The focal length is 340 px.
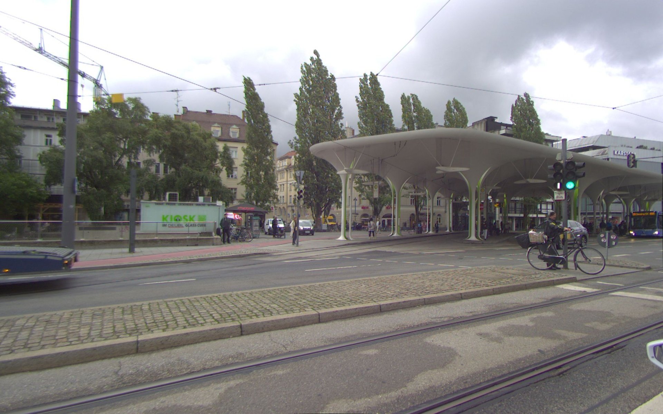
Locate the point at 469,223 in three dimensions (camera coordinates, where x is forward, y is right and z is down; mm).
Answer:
(28089, 11152, 1089)

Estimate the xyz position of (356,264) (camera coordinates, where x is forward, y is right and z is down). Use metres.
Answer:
(10.48, 0.68, 1.64)

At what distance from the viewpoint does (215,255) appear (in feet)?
42.3

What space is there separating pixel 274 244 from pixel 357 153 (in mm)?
8556

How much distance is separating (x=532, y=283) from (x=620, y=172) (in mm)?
40158

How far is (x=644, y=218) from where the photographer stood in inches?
1536

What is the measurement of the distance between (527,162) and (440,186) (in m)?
20.0

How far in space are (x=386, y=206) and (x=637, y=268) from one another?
5658 centimetres

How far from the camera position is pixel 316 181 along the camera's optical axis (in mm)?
53897

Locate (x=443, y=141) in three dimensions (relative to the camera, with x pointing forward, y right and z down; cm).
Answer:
(2490, 801, -481)

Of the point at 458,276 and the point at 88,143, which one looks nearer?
the point at 458,276

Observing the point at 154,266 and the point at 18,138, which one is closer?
the point at 154,266

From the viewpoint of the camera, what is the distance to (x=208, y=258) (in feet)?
41.1

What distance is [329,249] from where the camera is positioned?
16.9 meters

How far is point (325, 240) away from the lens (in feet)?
72.7

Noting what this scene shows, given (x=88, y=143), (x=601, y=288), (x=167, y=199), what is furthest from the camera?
(x=88, y=143)

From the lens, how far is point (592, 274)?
9.00 m

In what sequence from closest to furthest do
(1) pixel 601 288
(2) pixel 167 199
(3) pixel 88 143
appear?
(1) pixel 601 288 < (2) pixel 167 199 < (3) pixel 88 143

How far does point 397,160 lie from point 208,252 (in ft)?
74.4

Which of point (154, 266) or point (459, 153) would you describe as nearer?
point (154, 266)

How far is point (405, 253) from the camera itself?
48.3ft

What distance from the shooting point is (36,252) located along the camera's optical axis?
678 cm

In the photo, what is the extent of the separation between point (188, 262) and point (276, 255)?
135 inches
